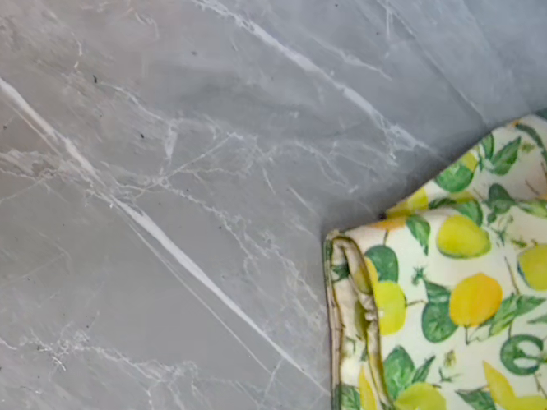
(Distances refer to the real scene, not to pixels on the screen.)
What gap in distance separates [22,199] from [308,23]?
180mm

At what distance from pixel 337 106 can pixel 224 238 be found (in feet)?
0.314

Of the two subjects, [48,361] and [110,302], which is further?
[110,302]

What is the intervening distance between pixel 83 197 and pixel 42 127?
0.120ft

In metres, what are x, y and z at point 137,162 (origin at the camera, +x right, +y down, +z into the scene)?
(-0.063, -0.020, 0.261)

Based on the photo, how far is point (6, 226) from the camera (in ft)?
0.727

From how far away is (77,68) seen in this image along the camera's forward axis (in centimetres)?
26.0

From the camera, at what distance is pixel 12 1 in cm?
25.4

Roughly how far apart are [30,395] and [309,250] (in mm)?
149

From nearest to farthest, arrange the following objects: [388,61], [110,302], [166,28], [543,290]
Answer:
[110,302], [166,28], [543,290], [388,61]

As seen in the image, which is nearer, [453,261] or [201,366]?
[201,366]

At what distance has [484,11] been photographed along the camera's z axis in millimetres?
391

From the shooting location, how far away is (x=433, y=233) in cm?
30.3

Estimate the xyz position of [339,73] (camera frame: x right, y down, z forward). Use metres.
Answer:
(0.028, -0.063, 0.331)

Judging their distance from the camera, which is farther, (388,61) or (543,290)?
(388,61)

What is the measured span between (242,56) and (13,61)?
0.117m

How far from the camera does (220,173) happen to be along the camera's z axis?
0.918 feet

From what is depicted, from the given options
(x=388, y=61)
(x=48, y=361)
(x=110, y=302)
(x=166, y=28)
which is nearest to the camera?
(x=48, y=361)

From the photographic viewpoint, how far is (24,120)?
23.9 cm

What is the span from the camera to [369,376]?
282 mm

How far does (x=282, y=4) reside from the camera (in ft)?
1.074

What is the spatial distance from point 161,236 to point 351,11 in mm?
165

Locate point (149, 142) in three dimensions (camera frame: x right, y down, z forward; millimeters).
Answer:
(-58, -29, 267)
